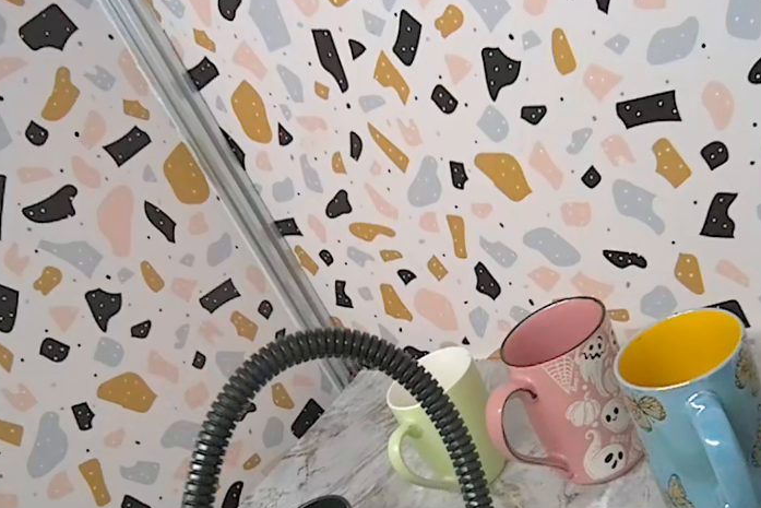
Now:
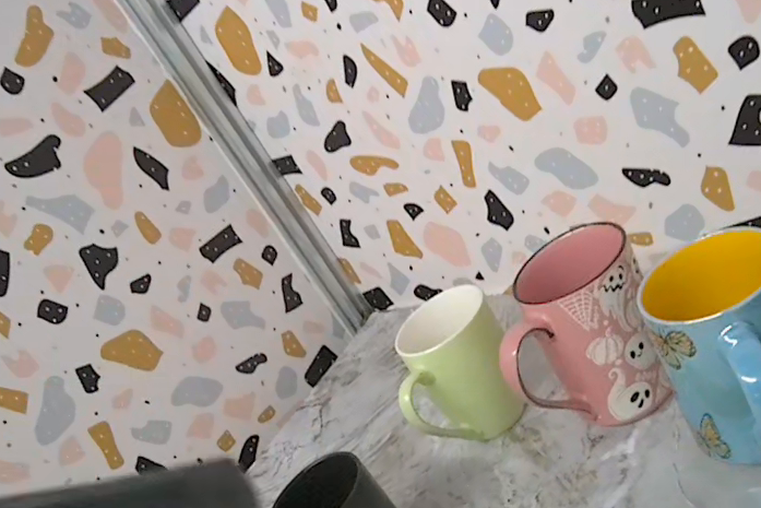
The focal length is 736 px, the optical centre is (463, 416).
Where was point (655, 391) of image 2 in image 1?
[628, 453]
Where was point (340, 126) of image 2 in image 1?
[342, 194]
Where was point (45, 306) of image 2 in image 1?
[48, 344]
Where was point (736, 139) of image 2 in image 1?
[706, 230]
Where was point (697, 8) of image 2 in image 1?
[674, 114]
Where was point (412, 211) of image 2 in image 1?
[405, 277]
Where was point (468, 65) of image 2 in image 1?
[466, 148]
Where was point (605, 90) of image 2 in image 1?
[590, 179]
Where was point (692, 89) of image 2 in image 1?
[668, 184]
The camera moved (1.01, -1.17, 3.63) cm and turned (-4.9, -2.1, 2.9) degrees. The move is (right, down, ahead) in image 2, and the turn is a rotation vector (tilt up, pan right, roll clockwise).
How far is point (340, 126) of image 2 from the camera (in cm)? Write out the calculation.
Same point in image 1: (342, 194)
Lens distortion: small, but non-square pixels can throw off triangulation
Estimated depth ≈ 79.9 cm
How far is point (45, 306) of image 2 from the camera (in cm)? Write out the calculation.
Same point in image 1: (48, 344)
Lens distortion: small
With the camera's turn undone = (48, 344) rotated by (4.9, 2.1, -2.9) degrees = (74, 302)
Shift in x = 74 − 45 = 29 px
Pixels from centre = 74 − 463 = -389 px
Depth = (focal length × move right − pixels from centre × move ahead) ÷ shift = (736 × 1.01 − (-389) × 3.63) ÷ 29 = (743.36 − (-1412.07)) ÷ 29 = 2155.43 ÷ 29 = 74.3 cm
